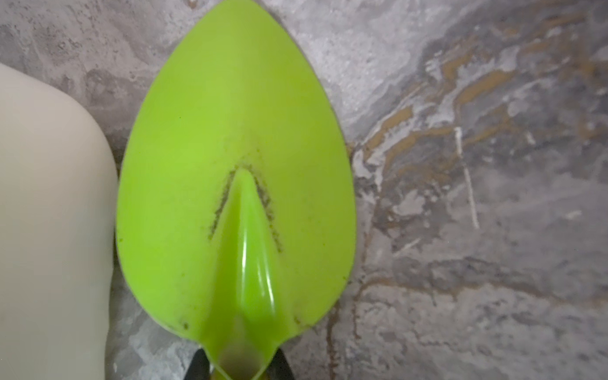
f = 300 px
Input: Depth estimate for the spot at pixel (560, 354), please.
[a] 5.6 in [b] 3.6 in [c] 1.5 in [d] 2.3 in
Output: b
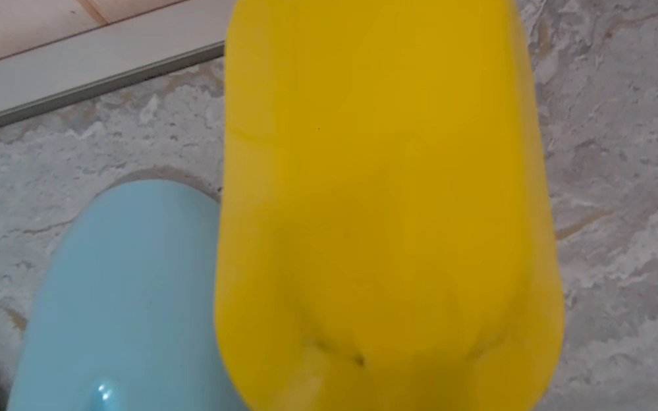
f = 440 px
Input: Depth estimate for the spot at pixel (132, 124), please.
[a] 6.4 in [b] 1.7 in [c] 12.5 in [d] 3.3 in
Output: a
